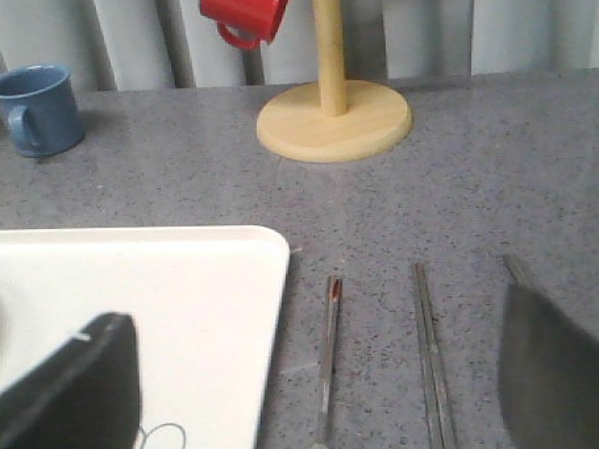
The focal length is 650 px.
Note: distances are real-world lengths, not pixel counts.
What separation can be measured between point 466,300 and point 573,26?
1.273 ft

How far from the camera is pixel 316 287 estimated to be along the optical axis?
436 millimetres

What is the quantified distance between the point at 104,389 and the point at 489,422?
0.284 meters

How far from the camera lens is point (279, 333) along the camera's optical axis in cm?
40.6

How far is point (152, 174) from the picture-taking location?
0.571 meters

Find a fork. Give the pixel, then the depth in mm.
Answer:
[324,404], 361 mm

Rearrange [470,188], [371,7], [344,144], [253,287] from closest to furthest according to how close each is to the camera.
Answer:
[253,287]
[470,188]
[344,144]
[371,7]

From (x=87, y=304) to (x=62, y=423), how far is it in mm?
369

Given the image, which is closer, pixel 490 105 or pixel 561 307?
pixel 561 307

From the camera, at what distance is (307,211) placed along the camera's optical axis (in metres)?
0.506

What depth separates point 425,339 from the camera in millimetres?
388

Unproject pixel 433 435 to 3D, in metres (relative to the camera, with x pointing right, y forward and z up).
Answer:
(0.069, 0.340, -0.107)

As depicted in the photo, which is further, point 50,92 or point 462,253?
point 50,92

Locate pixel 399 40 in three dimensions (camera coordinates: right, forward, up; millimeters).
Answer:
(104, 664, 192)

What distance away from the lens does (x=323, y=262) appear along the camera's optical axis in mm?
454

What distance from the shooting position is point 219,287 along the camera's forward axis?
1.448 ft

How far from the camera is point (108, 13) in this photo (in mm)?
680

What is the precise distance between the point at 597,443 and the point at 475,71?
25.13 inches
